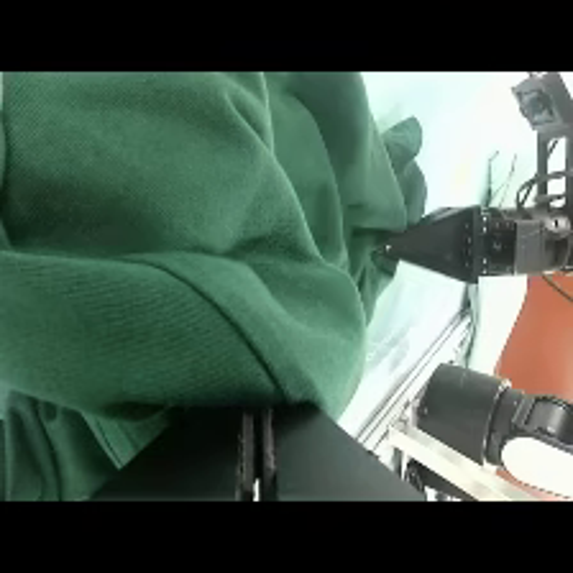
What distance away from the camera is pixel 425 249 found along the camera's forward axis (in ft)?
1.35

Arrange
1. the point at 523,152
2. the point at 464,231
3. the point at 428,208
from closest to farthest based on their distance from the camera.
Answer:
the point at 464,231
the point at 428,208
the point at 523,152

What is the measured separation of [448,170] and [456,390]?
230mm

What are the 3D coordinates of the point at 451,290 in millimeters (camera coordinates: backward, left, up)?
(-709, -213, 7)

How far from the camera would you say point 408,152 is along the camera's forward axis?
457 mm

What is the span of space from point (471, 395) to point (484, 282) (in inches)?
7.98

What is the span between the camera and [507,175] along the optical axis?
0.76m

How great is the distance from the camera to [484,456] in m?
0.61

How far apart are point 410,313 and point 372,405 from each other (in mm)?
102

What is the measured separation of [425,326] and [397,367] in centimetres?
7.5

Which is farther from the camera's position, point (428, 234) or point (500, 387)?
point (500, 387)

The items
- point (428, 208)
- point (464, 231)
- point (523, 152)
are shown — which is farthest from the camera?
point (523, 152)

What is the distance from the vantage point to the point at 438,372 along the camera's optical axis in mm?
687

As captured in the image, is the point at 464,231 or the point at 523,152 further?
the point at 523,152

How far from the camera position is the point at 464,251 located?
1.334 feet

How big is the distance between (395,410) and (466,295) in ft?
0.75

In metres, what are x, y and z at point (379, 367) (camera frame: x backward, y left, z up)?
(-0.566, -0.104, -0.065)

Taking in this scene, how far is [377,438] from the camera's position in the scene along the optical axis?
58.8 centimetres

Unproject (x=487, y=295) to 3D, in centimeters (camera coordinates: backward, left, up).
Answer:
(-81.4, -29.2, 0.1)

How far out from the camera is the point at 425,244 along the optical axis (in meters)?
0.41

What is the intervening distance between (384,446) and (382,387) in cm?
6.7

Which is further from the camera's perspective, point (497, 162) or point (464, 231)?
point (497, 162)

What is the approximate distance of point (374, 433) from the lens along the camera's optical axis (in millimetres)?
582
